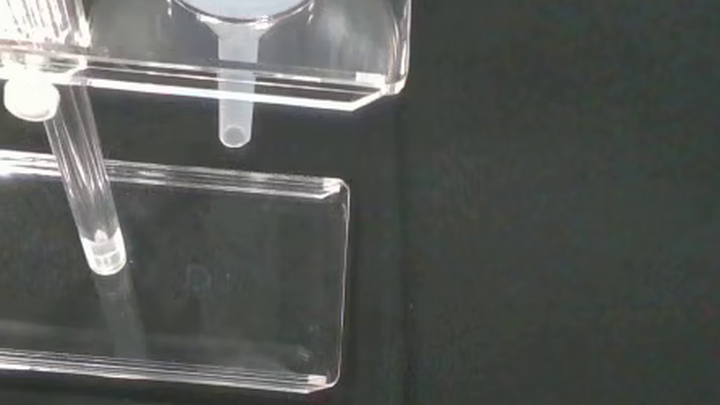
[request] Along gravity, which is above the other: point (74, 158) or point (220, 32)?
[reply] point (220, 32)
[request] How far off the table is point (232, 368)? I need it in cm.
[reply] ~0.0 centimetres
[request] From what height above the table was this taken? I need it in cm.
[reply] ~37.0 centimetres
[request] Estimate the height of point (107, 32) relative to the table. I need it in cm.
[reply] ~18.0 centimetres
